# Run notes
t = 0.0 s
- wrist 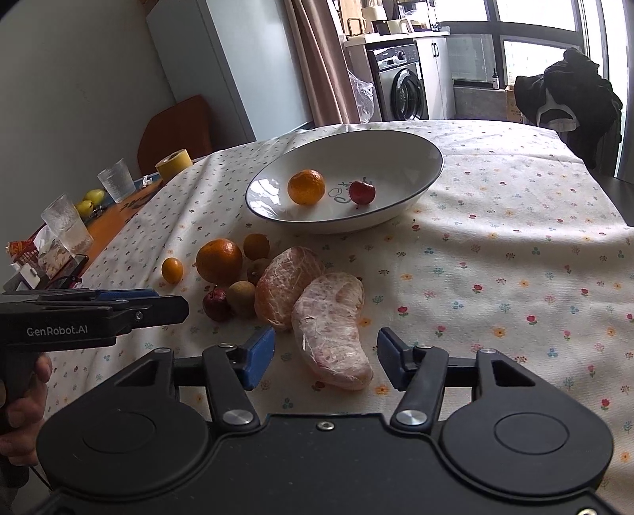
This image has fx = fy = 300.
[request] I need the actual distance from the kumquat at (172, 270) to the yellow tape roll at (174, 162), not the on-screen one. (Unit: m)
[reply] Around 0.394 metres
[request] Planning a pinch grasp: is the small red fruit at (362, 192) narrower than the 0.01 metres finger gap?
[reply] Nope
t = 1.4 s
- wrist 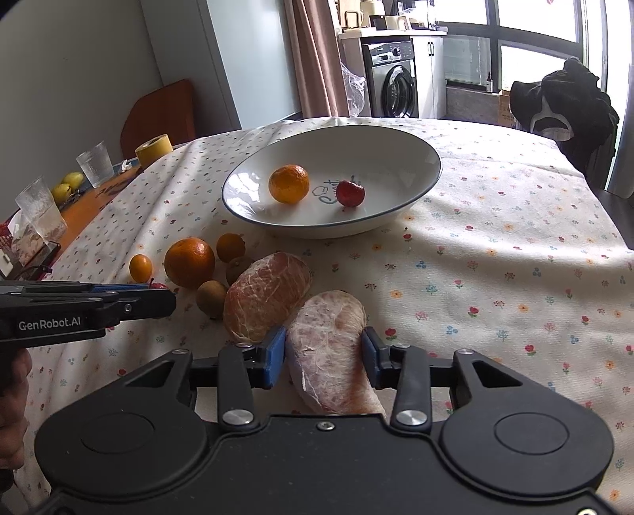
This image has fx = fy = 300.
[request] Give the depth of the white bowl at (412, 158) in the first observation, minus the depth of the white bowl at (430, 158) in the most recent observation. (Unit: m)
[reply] 0.051 metres
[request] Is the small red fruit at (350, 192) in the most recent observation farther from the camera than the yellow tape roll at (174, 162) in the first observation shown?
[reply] Nope
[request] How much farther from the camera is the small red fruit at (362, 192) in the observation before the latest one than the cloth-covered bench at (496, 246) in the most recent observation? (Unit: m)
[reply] 0.074 metres
